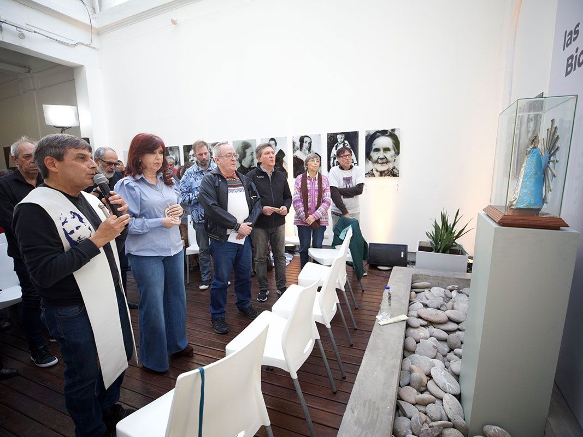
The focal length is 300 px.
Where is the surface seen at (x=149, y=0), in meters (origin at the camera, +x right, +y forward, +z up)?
(-3.10, 6.55, 4.75)

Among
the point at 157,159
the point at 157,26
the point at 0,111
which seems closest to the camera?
the point at 157,159

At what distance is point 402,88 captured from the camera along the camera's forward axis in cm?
489

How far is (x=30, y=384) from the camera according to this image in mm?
2465

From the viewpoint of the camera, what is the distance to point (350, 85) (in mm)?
5196

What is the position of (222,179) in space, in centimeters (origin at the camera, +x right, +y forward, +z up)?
(-69, 300, 39)

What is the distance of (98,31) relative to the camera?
7.50 meters

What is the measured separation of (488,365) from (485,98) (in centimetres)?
421

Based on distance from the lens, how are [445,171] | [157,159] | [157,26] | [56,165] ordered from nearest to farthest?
[56,165] → [157,159] → [445,171] → [157,26]

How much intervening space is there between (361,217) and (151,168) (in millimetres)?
4002

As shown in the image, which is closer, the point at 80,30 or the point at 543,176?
the point at 543,176

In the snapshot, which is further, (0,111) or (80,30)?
(0,111)

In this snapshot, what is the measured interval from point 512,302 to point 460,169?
3.69 m

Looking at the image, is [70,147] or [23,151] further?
[23,151]

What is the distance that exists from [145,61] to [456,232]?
743cm

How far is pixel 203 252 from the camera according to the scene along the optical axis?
14.2 feet

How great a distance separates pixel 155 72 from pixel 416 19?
5.52 metres

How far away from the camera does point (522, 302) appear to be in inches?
61.9

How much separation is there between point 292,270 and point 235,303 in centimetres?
144

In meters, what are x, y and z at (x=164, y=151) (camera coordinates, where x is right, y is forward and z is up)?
(-0.98, 2.33, 0.52)

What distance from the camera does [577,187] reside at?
195 centimetres

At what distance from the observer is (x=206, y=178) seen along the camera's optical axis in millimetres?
2973

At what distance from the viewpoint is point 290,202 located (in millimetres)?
3719
